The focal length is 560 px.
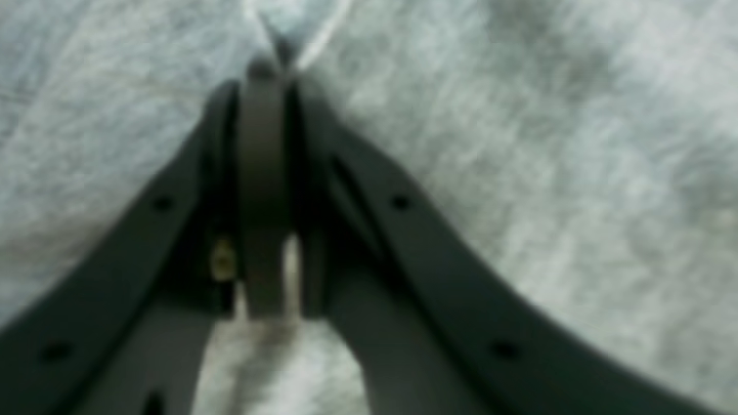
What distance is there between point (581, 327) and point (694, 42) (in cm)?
7.4

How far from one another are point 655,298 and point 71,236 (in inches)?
5.34

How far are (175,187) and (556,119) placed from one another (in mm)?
97

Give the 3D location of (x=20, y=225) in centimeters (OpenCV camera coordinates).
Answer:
(-7.7, 0.5, 11.5)

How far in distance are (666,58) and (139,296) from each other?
13.5cm

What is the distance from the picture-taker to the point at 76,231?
0.116 m

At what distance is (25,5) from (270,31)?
74 mm

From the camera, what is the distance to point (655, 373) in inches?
5.79

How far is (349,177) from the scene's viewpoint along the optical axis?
93mm

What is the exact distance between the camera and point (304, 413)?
141 millimetres

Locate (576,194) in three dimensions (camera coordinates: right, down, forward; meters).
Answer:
(0.049, -0.004, 0.144)

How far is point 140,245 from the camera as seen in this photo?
0.073 meters

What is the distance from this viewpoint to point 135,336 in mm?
62

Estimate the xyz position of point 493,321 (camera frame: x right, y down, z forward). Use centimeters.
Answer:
(1.3, 1.2, 6.6)

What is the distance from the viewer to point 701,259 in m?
0.147

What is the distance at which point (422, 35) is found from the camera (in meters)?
0.141

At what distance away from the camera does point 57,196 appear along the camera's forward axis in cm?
11.6

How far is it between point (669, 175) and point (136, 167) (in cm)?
12.5
